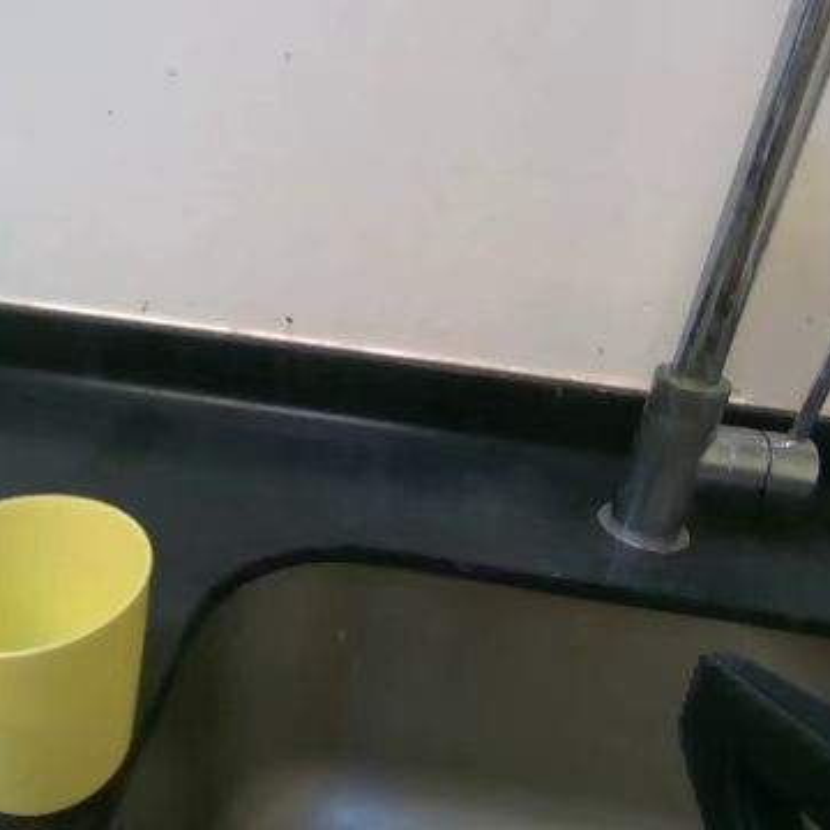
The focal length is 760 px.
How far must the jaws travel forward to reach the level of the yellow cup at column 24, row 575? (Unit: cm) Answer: Roughly 13.3 cm.
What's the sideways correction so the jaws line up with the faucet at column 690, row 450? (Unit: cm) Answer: Right by 17.7 cm.
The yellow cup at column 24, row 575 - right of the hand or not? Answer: No.
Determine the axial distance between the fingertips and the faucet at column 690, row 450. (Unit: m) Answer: Roughly 0.255 m.
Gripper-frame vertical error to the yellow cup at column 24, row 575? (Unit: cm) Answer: Down by 9.9 cm.
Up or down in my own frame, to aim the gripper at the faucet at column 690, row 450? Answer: Down.
